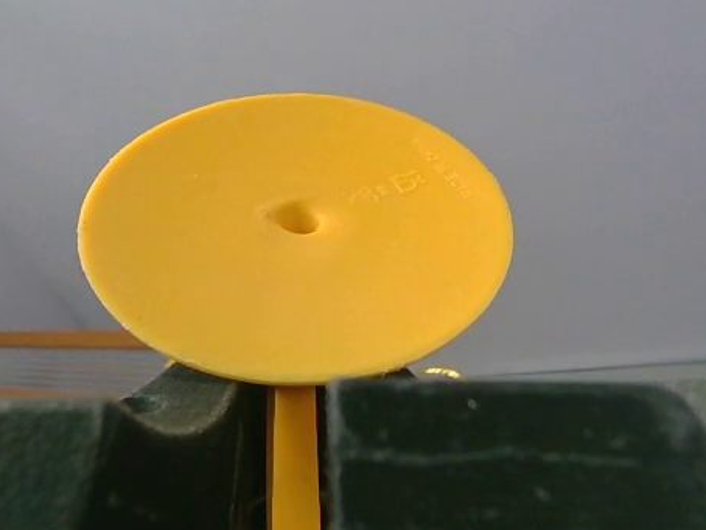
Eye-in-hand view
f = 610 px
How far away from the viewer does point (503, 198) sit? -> 4.5 inches.
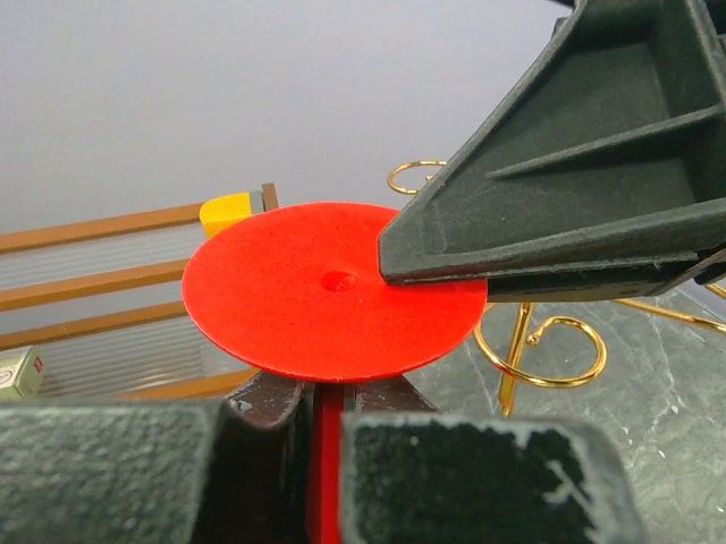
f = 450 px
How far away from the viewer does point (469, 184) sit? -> 4.4 inches.
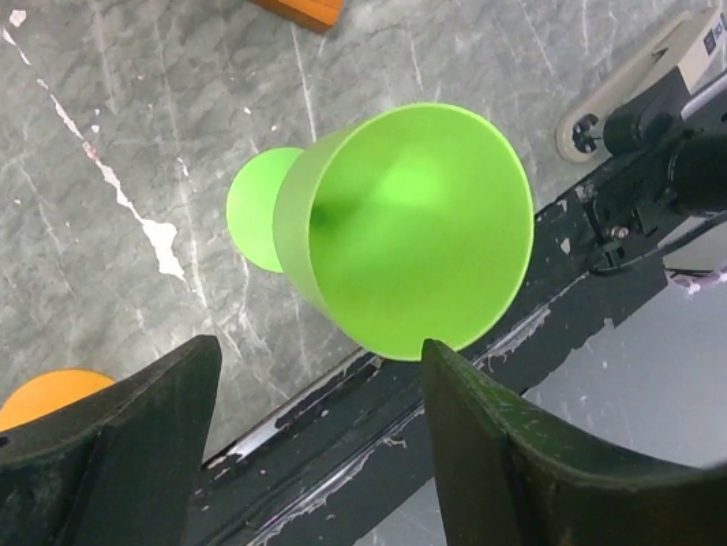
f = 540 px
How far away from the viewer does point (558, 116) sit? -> 15.4 inches.
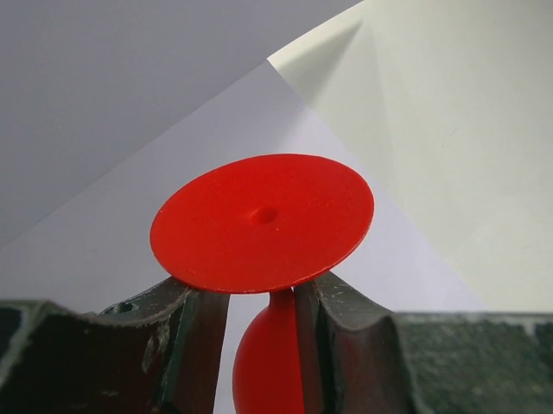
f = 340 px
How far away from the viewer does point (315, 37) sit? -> 34.2 inches.
